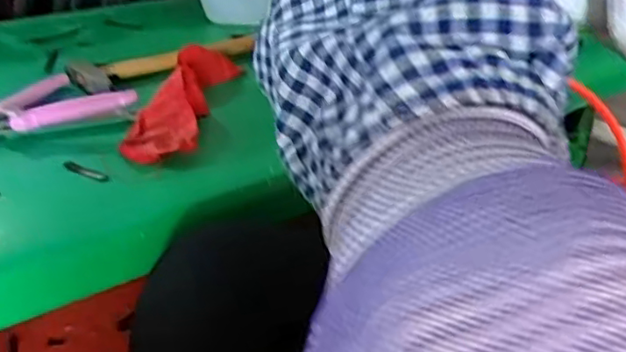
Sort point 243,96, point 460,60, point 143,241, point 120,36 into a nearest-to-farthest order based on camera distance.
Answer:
point 460,60, point 143,241, point 243,96, point 120,36

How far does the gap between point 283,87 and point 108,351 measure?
0.832 metres

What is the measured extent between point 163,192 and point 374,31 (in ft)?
1.030

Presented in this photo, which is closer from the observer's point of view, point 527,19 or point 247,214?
point 527,19

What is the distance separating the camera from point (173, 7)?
0.877 metres

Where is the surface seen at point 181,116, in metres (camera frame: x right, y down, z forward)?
(-0.105, -0.048, 0.513)

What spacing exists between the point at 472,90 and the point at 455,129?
1.1 cm

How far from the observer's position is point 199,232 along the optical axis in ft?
1.418

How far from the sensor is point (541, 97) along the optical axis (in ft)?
0.540

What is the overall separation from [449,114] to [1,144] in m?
0.449

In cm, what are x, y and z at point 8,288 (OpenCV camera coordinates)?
(-18.0, 6.7, 38.2)

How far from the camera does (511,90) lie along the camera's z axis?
0.529 feet

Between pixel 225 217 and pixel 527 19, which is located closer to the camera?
pixel 527 19

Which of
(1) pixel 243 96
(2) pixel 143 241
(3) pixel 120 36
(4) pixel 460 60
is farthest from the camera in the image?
(3) pixel 120 36

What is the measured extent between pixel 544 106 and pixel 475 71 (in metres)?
0.020

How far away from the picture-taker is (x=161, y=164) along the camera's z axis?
0.486 metres

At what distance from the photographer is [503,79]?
16.2 centimetres

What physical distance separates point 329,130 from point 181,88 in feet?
1.183

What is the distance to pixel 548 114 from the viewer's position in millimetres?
164

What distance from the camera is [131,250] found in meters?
0.415

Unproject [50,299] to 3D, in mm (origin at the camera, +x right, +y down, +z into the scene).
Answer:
(-162, 76, 398)

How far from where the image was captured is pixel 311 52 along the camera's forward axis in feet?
0.644

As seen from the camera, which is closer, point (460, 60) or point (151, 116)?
point (460, 60)
